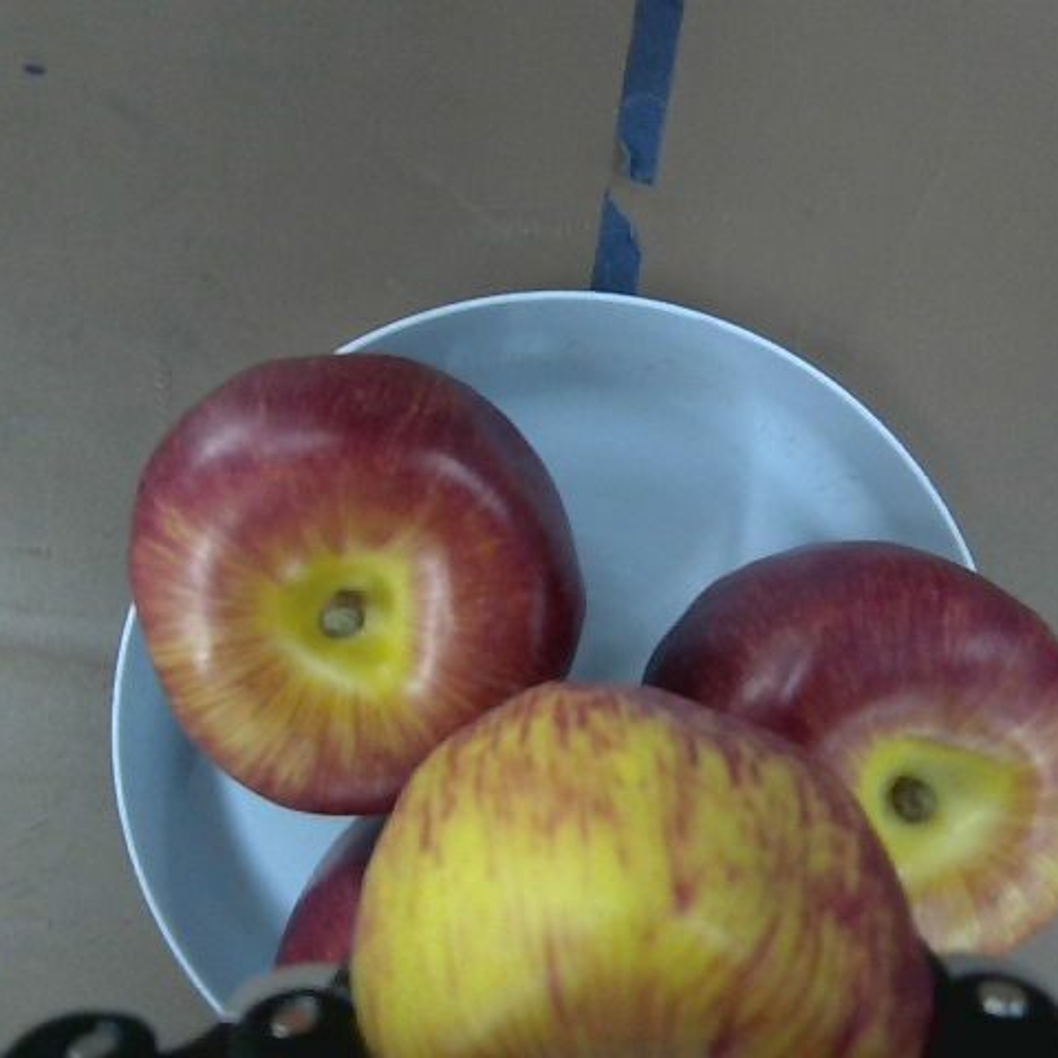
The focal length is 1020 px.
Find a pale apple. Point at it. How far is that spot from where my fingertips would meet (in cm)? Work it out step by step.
Where the fingertips would meet: at (622, 901), depth ≈ 16.0 cm
Pale apple: at (613, 871), depth ≈ 10.3 cm
Forward = object depth − fingertip depth = 10.3 − 16.0 = -5.7 cm
Right of the fingertips ≈ -0.5 cm
Down from the fingertips ≈ -2.3 cm
Distance = √(forward² + right² + down²) = √((-5.7)² + (-0.5)² + (-2.3)²) = 6.2 cm
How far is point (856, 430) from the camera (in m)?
0.209
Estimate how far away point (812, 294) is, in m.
0.222
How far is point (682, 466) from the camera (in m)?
0.220
